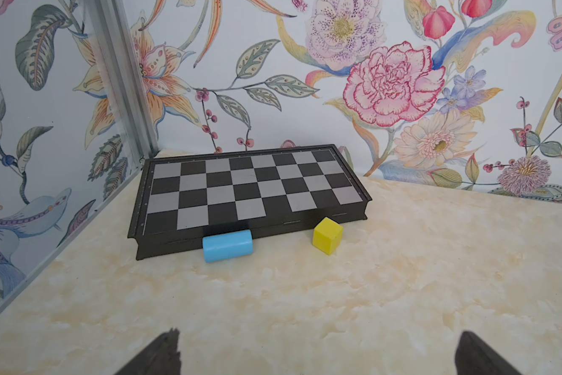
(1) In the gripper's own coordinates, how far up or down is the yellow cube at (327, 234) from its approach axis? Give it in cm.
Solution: Down by 12.7 centimeters.
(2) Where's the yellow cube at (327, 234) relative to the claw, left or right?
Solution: Right.
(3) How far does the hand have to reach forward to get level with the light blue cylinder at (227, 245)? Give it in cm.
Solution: About 21.4 centimeters.
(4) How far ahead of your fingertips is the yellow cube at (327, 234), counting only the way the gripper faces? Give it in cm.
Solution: About 24.0 centimeters.
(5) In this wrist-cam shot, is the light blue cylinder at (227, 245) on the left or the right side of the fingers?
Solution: Left.
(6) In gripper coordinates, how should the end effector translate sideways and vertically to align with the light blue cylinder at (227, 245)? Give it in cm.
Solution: Left by 10.9 centimeters, down by 12.4 centimeters.
